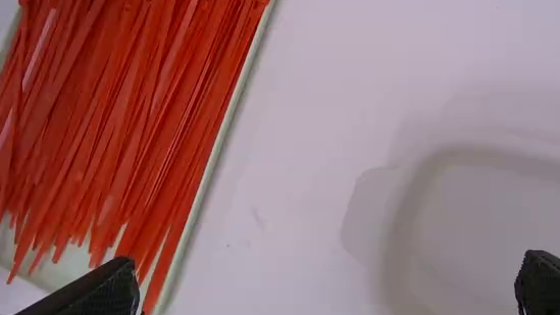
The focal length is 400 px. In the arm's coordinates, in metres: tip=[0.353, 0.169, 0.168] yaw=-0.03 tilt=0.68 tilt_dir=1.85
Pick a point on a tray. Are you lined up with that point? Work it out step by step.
Tray: at (48, 277)
Going straight down, the gripper lands at: (394, 231)
Error right in the image ≈ -0.308 m
Error up in the image ≈ -0.044 m
Image right, in the arm's axes = (cos(yaw), sin(yaw)) = (cos(-0.03), sin(-0.03)) = (1.000, -0.030)
Image up, in the arm's axes = (-sin(yaw), cos(yaw)) = (0.030, 1.000)
Move = error right × image right + error up × image up = -0.308 × (1.000, -0.030) + (-0.044) × (0.030, 1.000) = (-0.309, -0.035) m
New position = tip + move = (0.353, 0.169) + (-0.309, -0.035) = (0.044, 0.134) m
Distance to move = √((-0.309)² + (-0.035)²) = 0.311 m
Lined up (within 0.02 m)? 0.311 ≥ 0.02, so no
